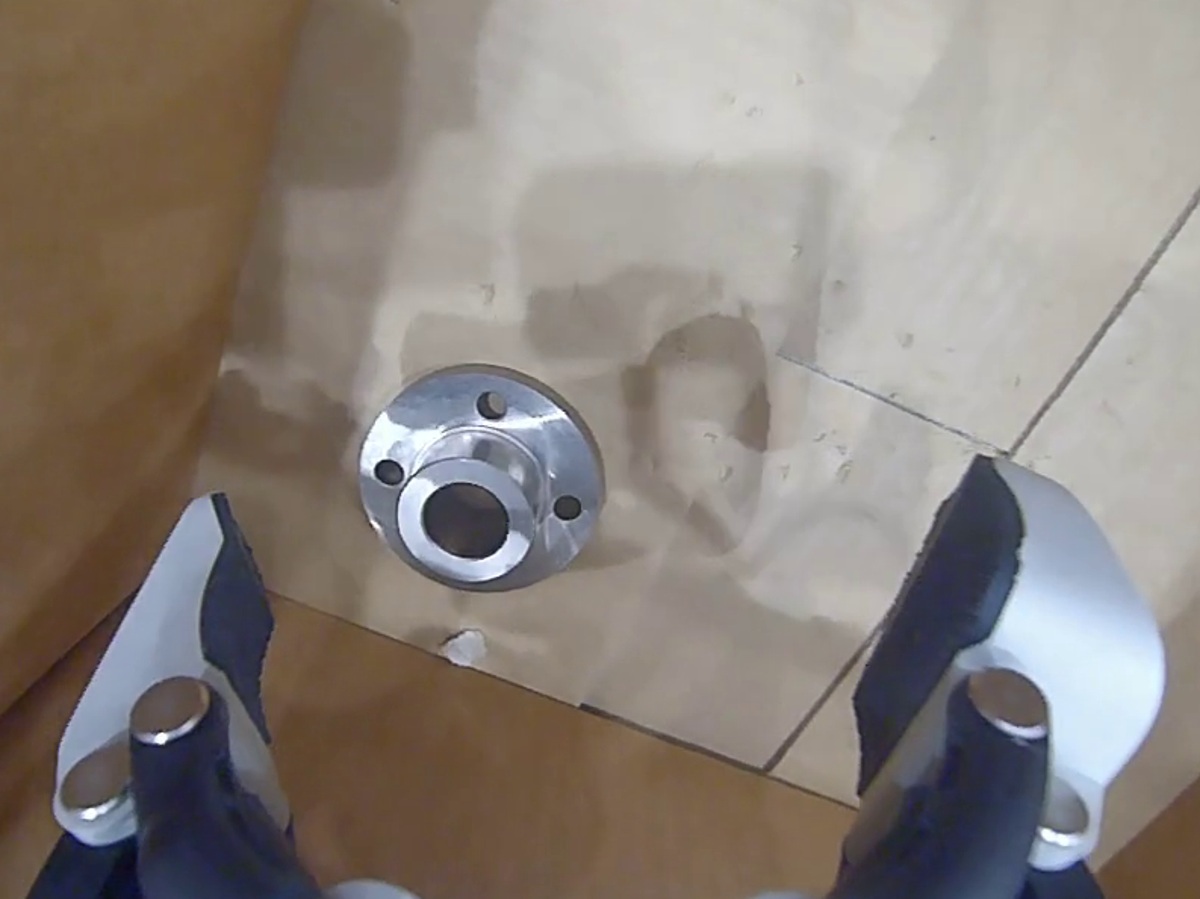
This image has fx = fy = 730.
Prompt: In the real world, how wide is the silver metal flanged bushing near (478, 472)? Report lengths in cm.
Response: Best guess: 5.6 centimeters.

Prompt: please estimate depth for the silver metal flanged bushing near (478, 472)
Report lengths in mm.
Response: The silver metal flanged bushing near (478, 472) sits about 163 millimeters away.

